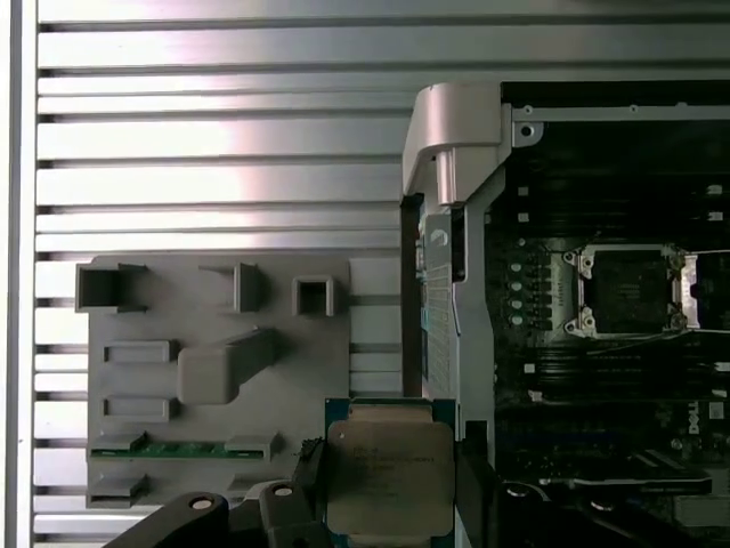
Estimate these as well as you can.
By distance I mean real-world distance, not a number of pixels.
Next, the distance between the point at (449, 375) and the point at (532, 136). Roughly is fine. Don't use digits.
=> one hundred twenty-two millimetres
Depth estimate for the point at (297, 317), please. Roughly is fine. Don't use digits.
=> three hundred seventy-five millimetres
So which is further, the point at (286, 498) or the point at (449, 375)?
=> the point at (449, 375)
Please tell me the depth of the point at (532, 136) as seen from the camera. Roughly is fine. Don't use digits.
=> two hundred thirteen millimetres
the depth at the point at (126, 67)? Roughly is fine. Don't use digits.
=> three hundred ninety millimetres
How far away from the viewer does the point at (258, 83) sit? Roughly is fine. Don't use digits.
=> three hundred eighty-seven millimetres
How far from the point at (297, 317) is the point at (286, 498)? Roughly is fine. Don't use digits.
=> two hundred seventy-two millimetres
Tell me the distance from the viewpoint to the point at (526, 56). Roughly is fine. Don't use digits.
=> three hundred eighty-four millimetres
